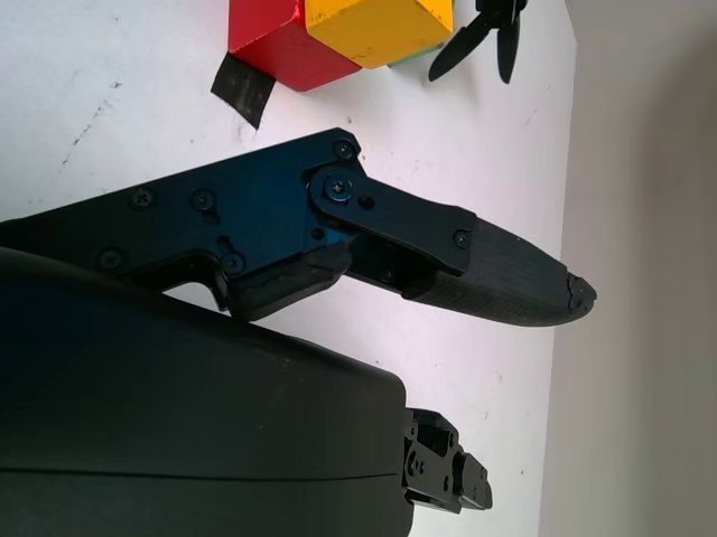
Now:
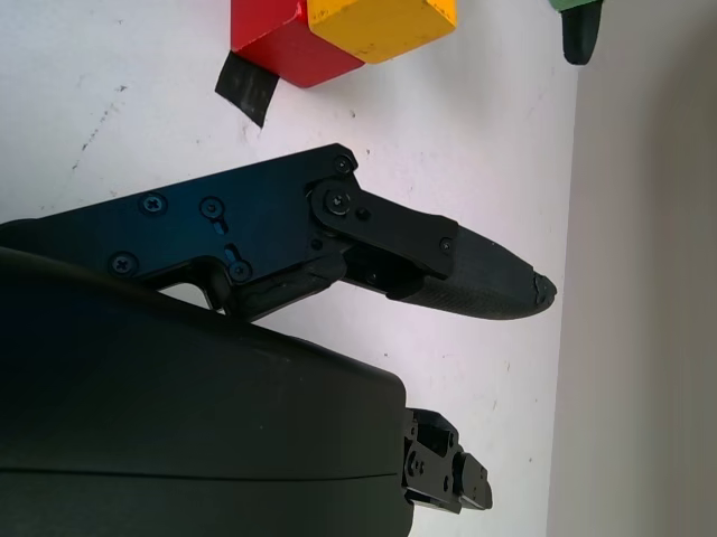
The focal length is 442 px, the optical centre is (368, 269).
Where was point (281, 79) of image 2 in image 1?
[278, 82]
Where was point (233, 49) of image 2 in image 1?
[230, 51]
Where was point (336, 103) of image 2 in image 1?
[333, 108]
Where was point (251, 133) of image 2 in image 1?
[246, 134]
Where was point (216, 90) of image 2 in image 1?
[212, 90]
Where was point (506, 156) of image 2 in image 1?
[502, 166]
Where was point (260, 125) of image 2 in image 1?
[255, 127]
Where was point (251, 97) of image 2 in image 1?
[247, 99]
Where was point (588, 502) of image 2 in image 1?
[580, 516]
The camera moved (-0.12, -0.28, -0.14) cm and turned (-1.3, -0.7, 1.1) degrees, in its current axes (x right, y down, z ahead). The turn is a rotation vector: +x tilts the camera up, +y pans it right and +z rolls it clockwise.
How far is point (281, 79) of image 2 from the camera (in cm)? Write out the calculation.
In image 1: (278, 82)
Lens distortion: small
Without the rotation = (278, 82) rotated by (1.3, 0.7, -1.1) degrees = (279, 72)
Disparity in y = 72 - 79 = -7 px, too small to triangulate
Depth ≈ 23.5 cm
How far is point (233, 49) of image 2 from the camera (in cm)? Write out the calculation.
In image 1: (230, 51)
Lens distortion: small
Without the rotation = (230, 51) rotated by (1.3, 0.7, -1.1) degrees = (230, 42)
Disparity in y = 42 - 49 = -7 px, too small to triangulate
Depth ≈ 20.8 cm
